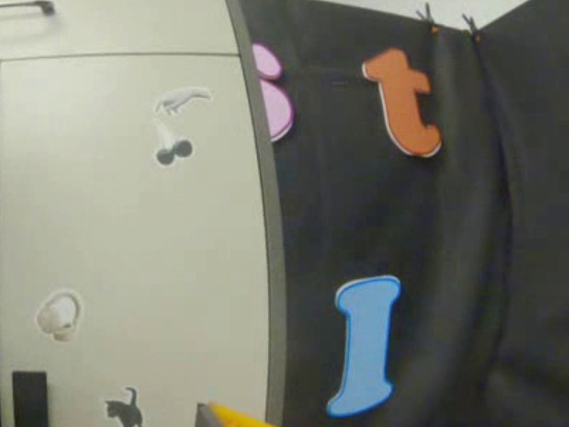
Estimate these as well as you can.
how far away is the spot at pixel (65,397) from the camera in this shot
roughly 12.6 inches
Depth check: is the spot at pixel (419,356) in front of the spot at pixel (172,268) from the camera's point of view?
no
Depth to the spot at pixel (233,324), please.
roughly 15.8 inches
